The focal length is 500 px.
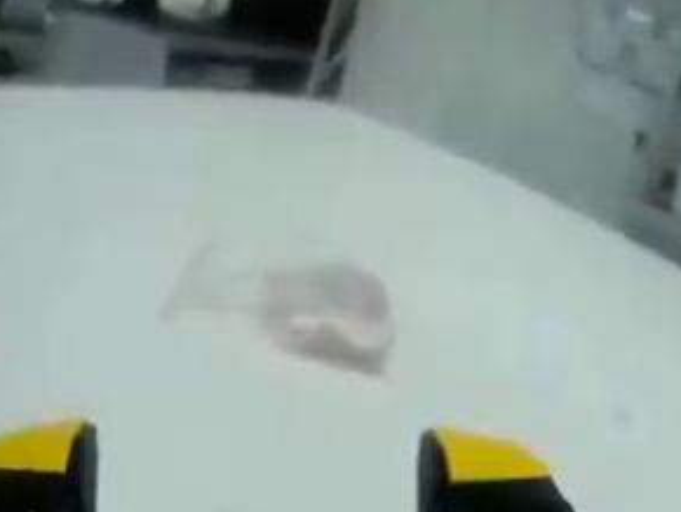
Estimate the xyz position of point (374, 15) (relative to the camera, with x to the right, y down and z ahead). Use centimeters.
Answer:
(22.3, -127.1, 244.0)

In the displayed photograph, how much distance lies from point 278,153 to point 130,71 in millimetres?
1814

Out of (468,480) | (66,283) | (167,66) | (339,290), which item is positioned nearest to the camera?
(468,480)

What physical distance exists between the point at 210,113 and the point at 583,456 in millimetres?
599

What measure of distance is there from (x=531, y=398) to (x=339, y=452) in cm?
14.1

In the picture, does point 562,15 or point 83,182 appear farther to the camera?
point 562,15

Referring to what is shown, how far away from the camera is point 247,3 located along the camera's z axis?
3.26 meters

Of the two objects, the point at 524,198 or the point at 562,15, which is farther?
the point at 562,15

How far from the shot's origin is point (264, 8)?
316.5 cm

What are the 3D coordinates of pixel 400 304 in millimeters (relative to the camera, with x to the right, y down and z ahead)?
(41, 32, 332)

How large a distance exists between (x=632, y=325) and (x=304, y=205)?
350 mm

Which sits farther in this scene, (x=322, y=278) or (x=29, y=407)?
(x=322, y=278)

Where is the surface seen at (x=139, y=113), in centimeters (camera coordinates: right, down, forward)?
(-24.2, -17.3, 55.2)

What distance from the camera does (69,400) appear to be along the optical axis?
16.9cm

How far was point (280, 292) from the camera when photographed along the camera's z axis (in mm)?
299

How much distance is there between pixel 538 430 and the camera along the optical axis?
251 millimetres

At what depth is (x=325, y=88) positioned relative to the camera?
2.63 meters

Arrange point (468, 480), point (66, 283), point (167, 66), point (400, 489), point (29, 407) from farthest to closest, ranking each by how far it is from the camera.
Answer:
1. point (167, 66)
2. point (66, 283)
3. point (400, 489)
4. point (29, 407)
5. point (468, 480)

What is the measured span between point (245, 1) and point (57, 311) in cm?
363.0

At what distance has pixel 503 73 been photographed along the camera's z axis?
2.28 meters

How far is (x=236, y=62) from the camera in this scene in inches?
86.12

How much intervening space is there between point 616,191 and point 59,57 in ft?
8.44

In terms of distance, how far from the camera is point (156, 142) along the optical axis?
0.47m
